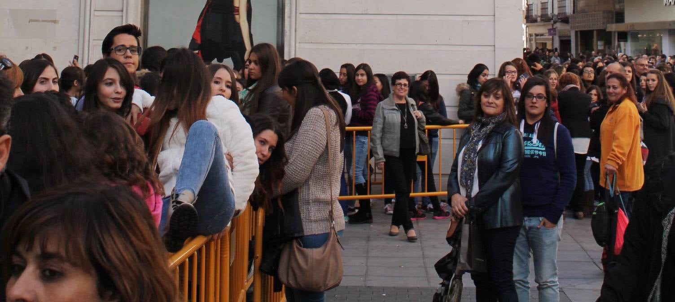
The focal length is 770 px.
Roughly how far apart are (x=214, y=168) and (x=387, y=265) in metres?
4.38

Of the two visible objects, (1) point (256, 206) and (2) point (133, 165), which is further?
(1) point (256, 206)

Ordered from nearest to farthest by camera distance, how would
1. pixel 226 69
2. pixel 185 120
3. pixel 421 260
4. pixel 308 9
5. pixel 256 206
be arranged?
pixel 185 120 < pixel 256 206 < pixel 226 69 < pixel 421 260 < pixel 308 9

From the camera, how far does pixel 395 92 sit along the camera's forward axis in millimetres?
8695

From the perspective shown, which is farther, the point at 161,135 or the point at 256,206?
the point at 256,206

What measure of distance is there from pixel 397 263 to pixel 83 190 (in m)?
6.07

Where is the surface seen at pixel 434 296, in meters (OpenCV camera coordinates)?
(0.65, 0.98, 5.21)

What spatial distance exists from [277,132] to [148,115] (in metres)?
0.98

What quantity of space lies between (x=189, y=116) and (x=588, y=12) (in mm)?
53738

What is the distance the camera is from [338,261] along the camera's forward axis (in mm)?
4605

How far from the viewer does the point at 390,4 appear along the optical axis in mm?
11336

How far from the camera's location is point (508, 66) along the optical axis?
405 inches

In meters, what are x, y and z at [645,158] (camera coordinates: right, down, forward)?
(3.38, 0.08, 8.45)

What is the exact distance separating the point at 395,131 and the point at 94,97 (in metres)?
4.47

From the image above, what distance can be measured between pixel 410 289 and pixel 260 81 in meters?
2.20

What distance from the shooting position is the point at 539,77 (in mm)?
5551

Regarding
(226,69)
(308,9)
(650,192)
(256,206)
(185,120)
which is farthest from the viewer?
(308,9)

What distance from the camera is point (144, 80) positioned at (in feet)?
18.9

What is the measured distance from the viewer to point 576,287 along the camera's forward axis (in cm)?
675

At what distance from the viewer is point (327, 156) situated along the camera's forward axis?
467 centimetres

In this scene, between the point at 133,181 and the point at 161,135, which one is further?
the point at 161,135

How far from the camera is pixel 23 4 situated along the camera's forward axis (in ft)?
36.0

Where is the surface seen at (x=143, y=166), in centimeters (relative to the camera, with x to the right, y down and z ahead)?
(-77, 6, 306)
